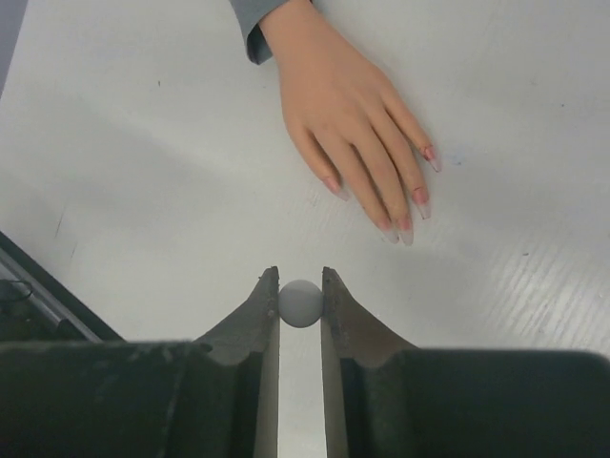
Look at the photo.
1. What's the z-distance of the nails at x=419, y=196 from the camera? Use cm.
27.1 centimetres
